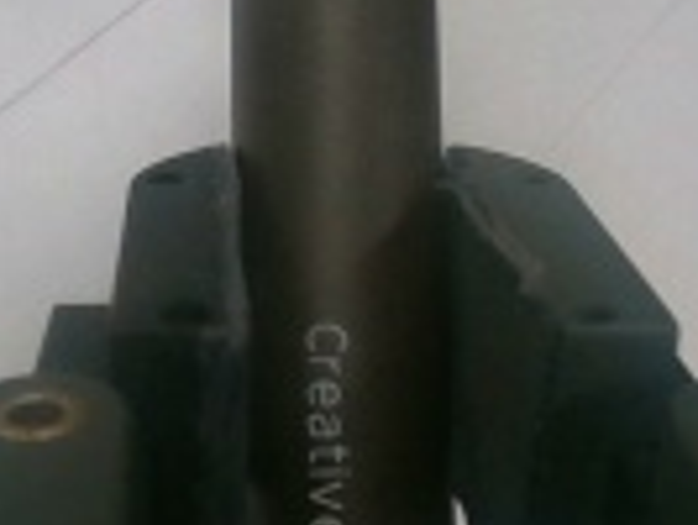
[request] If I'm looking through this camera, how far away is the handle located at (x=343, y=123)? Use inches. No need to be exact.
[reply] It's 4 in away.
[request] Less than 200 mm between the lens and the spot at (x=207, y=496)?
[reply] yes
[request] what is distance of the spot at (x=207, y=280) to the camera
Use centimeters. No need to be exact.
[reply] It's roughly 9 cm from the lens.
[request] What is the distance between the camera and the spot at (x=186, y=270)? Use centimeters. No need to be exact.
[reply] Close to 9 cm.
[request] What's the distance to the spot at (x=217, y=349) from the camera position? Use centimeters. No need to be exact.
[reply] Around 8 cm.
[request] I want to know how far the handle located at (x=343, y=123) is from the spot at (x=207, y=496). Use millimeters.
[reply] It's about 33 mm.
